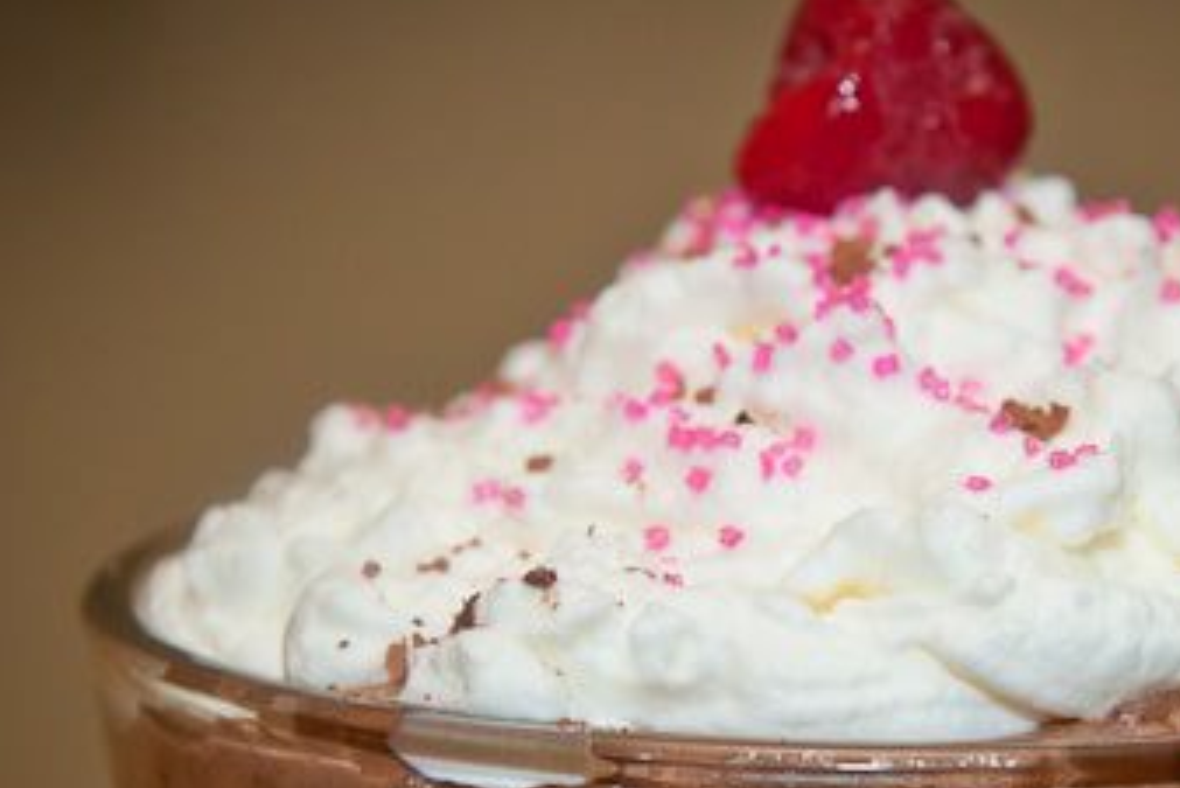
How far back from the lens is the glass rim located at (828, 754)? Reply in plain English. -> The camera is 20.5 cm from the glass rim located at (828, 754).
What's the distance from my viewpoint to the cream swirl located at (887, 495)? Reply in plain English. -> Roughly 22.8 cm.
